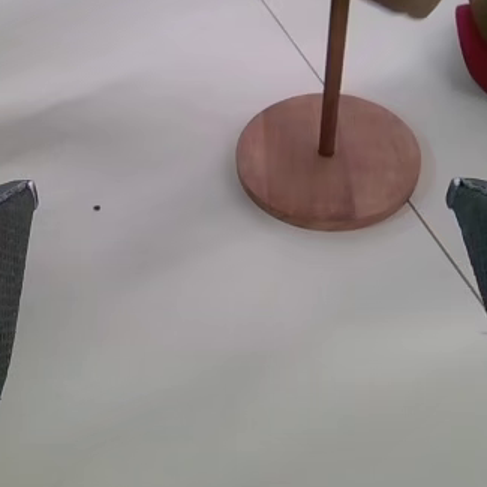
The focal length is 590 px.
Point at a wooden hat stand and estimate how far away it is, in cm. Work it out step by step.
Pixel: (331, 165)
Opposite edges: (299, 96), (418, 171)
Size in pixels = √((418 − 299)² + (171 − 96)²) = 141 px
Real size ≈ 11.5 cm
Depth = focal length × real size / size in pixels = 590 × 11.5 / 141 = 48.1 cm
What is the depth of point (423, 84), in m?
0.512
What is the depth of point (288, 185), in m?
0.442
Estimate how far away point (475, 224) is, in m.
0.095
